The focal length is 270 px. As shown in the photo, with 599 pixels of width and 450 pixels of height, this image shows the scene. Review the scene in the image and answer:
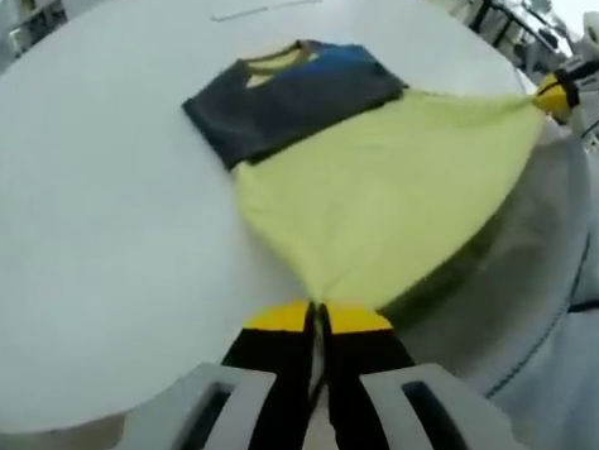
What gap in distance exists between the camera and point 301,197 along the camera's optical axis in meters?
0.277

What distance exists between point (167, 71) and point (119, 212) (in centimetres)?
26.9

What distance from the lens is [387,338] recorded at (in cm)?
8.4

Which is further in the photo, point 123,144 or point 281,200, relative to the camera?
point 123,144

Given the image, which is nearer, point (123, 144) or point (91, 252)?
point (91, 252)

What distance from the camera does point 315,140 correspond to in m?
0.317

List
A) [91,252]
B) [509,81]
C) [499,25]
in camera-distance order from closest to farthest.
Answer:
1. [91,252]
2. [509,81]
3. [499,25]

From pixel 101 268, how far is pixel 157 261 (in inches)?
3.18

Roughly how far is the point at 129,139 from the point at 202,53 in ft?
0.711

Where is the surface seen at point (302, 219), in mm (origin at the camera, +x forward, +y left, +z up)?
(268, -3, 6)

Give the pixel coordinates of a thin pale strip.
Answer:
(266,9)

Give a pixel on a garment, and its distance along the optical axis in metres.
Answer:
[373, 188], 0.274 metres

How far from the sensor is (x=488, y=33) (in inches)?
49.12

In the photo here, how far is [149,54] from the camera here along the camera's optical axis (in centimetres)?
39.2

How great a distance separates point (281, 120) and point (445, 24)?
2.226 ft

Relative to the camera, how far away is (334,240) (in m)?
0.253

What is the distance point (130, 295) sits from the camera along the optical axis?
0.247m

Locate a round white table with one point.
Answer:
(76, 207)

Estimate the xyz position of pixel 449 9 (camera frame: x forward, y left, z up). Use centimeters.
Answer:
(229.5, -201.2, 282.8)

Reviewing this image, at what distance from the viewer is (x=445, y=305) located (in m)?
0.254
